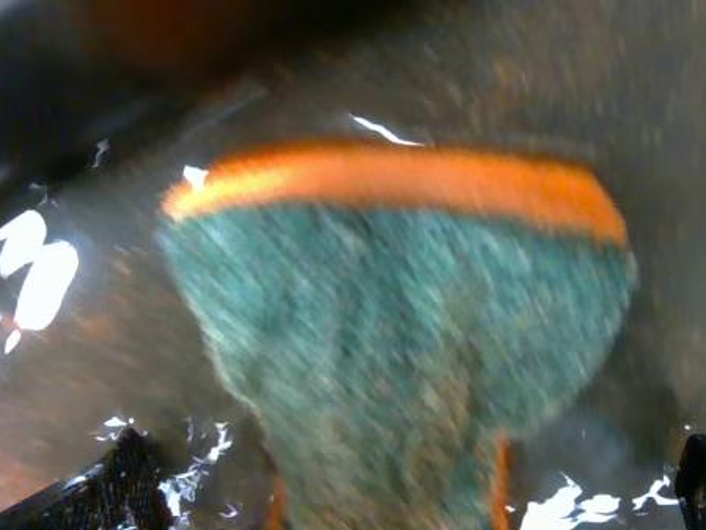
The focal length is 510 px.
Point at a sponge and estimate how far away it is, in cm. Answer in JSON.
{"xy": [404, 277], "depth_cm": 8.3}
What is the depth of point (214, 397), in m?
0.092
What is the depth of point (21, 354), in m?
0.087
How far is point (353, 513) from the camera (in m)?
0.098
